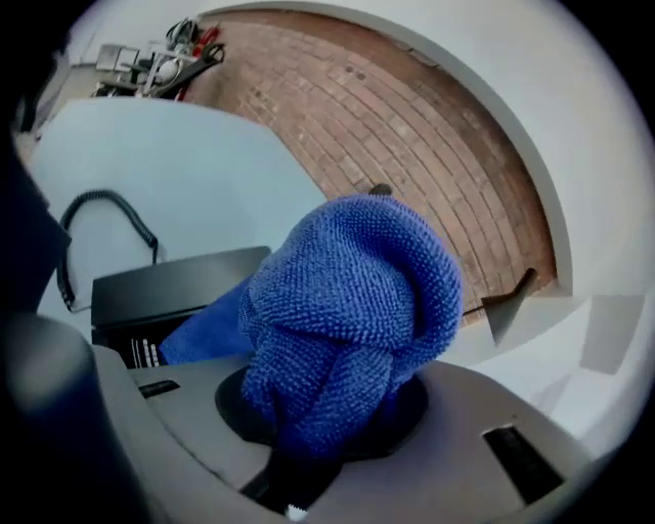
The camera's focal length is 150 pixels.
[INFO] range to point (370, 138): 0.448 meters
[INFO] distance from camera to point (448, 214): 0.421 meters
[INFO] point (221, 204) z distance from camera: 0.235 meters
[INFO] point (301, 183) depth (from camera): 0.501 meters
